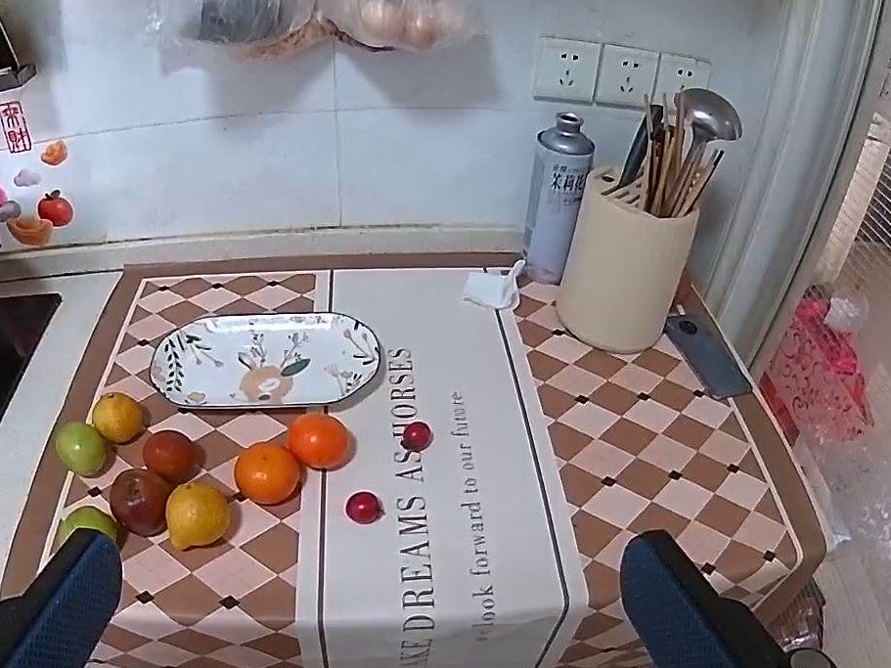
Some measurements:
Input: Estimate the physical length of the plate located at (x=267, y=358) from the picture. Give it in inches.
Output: 11.0 inches
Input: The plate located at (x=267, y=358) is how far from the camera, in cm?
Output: 73.0 centimetres
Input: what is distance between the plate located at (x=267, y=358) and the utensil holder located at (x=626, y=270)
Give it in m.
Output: 0.443 metres
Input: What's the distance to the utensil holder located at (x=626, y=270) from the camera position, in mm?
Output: 659 millimetres
